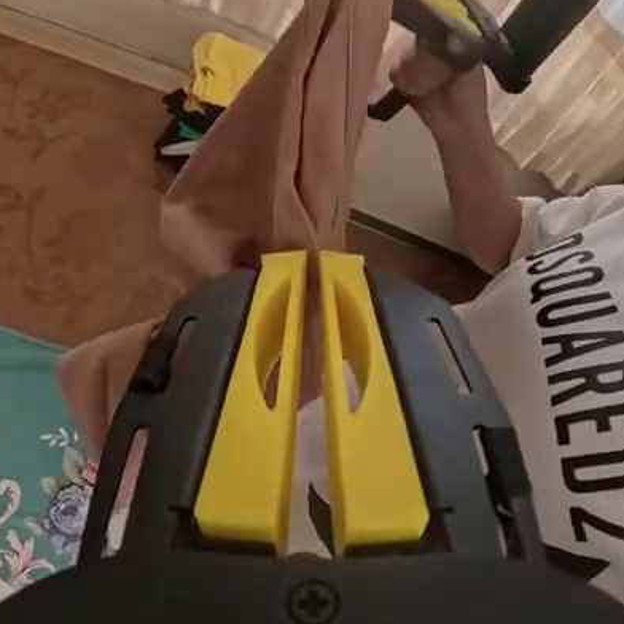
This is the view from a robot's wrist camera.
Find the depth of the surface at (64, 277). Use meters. 1.138 meters
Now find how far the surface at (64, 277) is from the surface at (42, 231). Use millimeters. 172 millimeters
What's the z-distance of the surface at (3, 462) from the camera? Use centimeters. 86.0 centimeters
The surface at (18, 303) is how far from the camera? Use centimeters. 104.9 centimeters
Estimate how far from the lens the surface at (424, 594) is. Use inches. 2.0 inches
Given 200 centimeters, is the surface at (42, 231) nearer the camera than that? Yes
